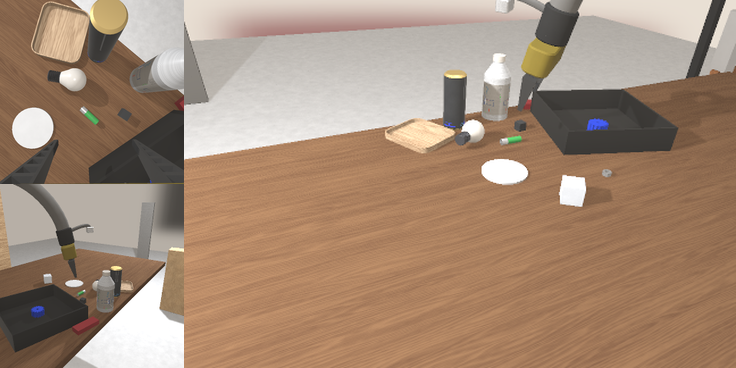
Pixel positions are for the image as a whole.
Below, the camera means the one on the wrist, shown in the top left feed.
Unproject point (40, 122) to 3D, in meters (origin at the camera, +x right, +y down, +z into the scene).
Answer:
(-0.120, 0.071, 0.264)

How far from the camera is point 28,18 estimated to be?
0.916ft

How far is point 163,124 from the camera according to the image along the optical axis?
259mm

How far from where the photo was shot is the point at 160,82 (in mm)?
184

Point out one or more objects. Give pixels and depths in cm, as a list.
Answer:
- bottle [172, 70]: 16.4 cm
- block [124, 114]: 26.1 cm
- can [105, 28]: 15.1 cm
- battery [89, 115]: 26.2 cm
- bulb [69, 78]: 22.9 cm
- coaster [33, 128]: 26.2 cm

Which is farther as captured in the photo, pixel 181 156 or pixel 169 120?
pixel 181 156

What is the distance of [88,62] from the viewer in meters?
0.283

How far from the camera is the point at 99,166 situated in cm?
25.1

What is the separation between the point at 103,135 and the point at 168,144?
15.8 centimetres

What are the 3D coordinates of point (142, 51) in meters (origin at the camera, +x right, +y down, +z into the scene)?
(0.450, -0.365, 1.039)

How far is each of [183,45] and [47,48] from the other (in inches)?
50.36

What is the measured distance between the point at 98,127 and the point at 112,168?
0.280 feet

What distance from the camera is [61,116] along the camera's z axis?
27.1cm

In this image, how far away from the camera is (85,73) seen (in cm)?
28.1

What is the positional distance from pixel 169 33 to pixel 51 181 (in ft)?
4.467

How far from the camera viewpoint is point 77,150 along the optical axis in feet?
0.884
